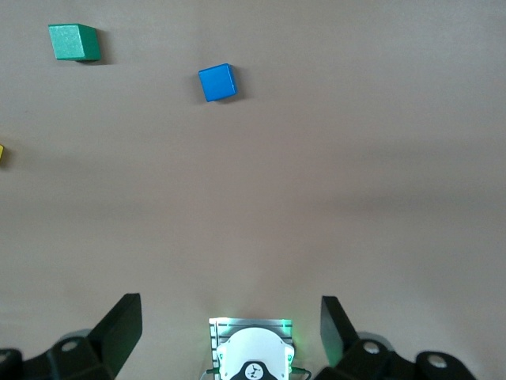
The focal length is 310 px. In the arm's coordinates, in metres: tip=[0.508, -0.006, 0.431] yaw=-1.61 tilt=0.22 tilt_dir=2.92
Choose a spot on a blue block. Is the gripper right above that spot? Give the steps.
Blue block: at (217, 79)
Where the gripper would land: (255, 146)
Error right in the image ≈ -0.061 m
Error up in the image ≈ 0.119 m
Image right, in the arm's axes = (cos(yaw), sin(yaw)) = (cos(-1.61), sin(-1.61)) = (-0.039, -0.999)
Image up, in the arm's axes = (-sin(yaw), cos(yaw)) = (0.999, -0.039)
Move = error right · image right + error up · image up = -0.061 · (-0.039, -0.999) + 0.119 · (0.999, -0.039) = (0.121, 0.056) m
Target = tip + move = (0.508, -0.006) + (0.121, 0.056) = (0.629, 0.050) m
Distance to move = √(0.121² + 0.056²) = 0.133 m
Lined up (within 0.02 m)? 0.133 ≥ 0.02, so no
